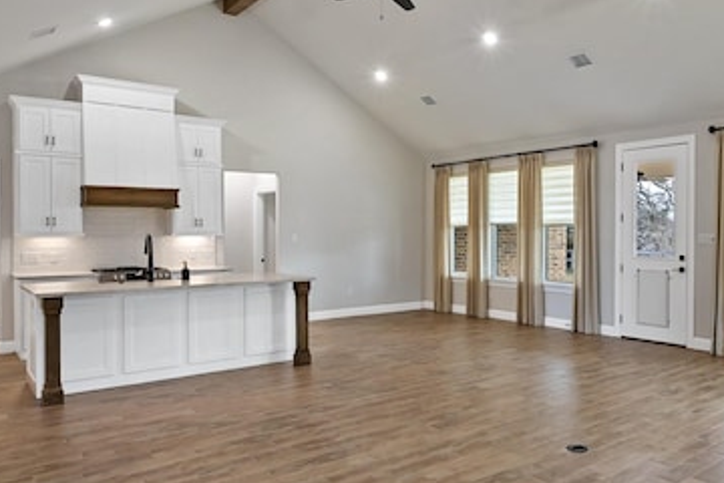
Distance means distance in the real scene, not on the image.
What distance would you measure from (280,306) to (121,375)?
1513 millimetres

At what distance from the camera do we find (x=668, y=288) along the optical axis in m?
7.03

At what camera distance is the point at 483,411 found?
4627 millimetres

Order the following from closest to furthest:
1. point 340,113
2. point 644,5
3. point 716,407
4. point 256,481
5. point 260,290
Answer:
point 256,481, point 716,407, point 644,5, point 260,290, point 340,113

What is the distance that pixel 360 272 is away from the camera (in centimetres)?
1020

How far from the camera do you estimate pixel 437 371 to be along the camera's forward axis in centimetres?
601

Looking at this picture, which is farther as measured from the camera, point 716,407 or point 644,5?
point 644,5

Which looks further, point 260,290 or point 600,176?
point 600,176

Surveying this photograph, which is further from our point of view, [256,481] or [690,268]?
[690,268]

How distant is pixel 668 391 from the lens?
4.96 m

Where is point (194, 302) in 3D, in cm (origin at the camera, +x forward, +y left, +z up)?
(620, 149, -56)

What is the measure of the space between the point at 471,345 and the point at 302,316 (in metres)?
2.06

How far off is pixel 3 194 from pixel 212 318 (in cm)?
341

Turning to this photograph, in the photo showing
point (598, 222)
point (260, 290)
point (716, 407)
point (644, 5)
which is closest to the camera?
point (716, 407)

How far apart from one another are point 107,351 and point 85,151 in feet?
9.76

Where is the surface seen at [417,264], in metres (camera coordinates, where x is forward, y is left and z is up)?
(10.81, -0.98, -0.39)

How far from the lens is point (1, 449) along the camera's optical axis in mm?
4356

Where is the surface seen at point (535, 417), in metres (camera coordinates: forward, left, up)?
(4.41, -1.25, -1.26)

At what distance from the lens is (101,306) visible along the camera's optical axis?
18.9 feet

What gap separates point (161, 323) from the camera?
6.03m

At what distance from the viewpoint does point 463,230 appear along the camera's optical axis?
10244 millimetres

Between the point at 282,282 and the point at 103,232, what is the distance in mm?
3102

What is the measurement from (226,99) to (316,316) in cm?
335
